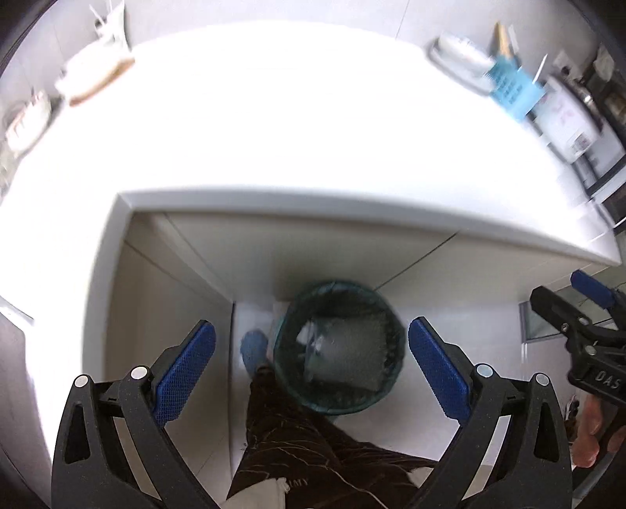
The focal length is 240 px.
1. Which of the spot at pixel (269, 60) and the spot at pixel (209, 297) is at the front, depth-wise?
spot at pixel (269, 60)
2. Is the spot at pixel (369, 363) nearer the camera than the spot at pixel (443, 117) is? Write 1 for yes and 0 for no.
0
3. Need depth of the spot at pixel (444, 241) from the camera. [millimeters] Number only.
326
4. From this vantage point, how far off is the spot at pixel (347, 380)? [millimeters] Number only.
523
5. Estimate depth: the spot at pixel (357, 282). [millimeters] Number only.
517
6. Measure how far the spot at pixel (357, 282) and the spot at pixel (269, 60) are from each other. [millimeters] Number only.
463
